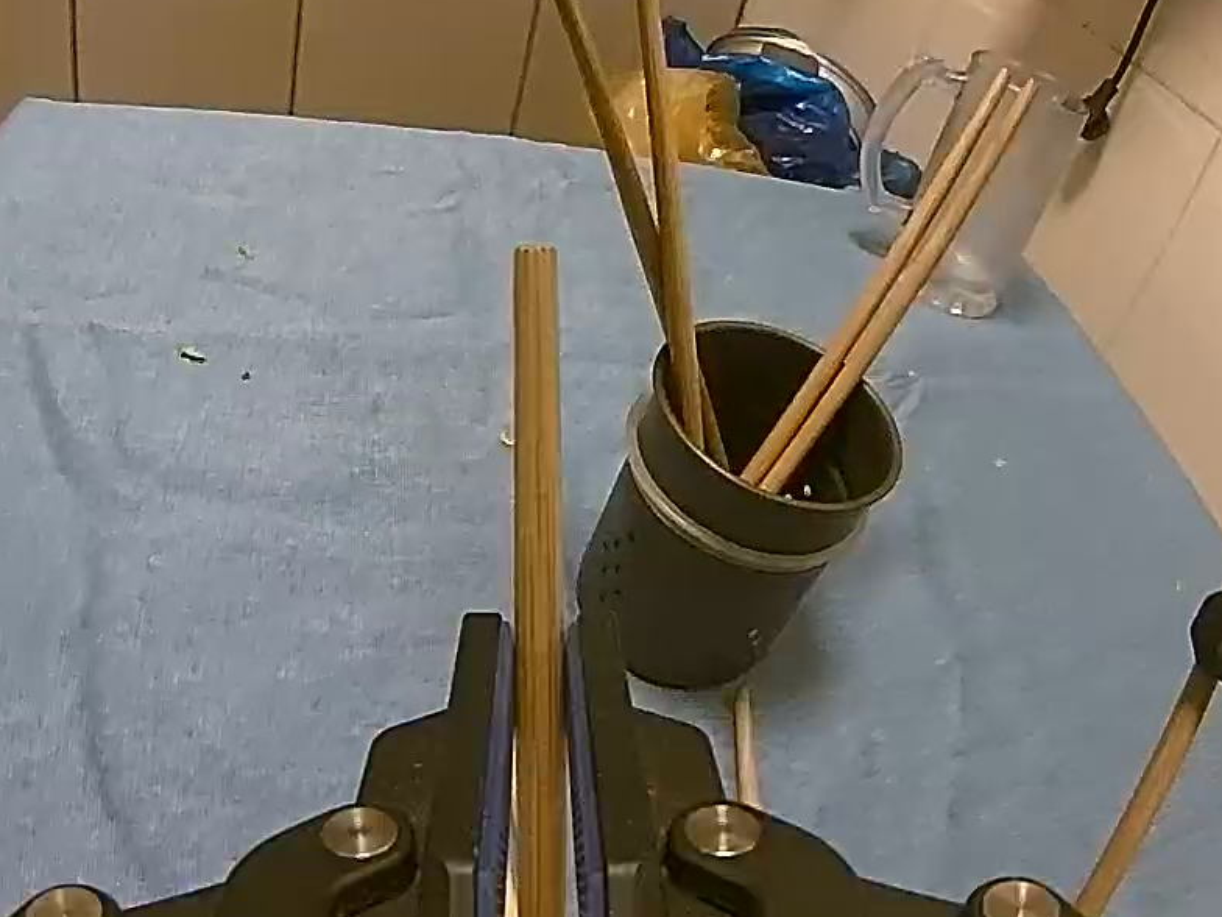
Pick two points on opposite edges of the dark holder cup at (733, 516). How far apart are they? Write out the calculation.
Real size ≈ 7.0 cm
Edges: (626, 440), (817, 577)
Apparent size = √((817 − 626)² + (577 − 440)²) = 235 px
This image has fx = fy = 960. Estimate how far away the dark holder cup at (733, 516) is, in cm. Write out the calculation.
Depth = focal length × real size ÷ apparent size = 960 × 7.0 ÷ 235 = 28.6 cm
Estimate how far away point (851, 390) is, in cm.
29.8
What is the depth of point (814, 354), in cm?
30.4
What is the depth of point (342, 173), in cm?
51.8
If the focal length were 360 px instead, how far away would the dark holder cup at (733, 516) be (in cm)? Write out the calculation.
Depth = focal length × real size ÷ apparent size = 360 × 7.0 ÷ 235 = 10.7 cm
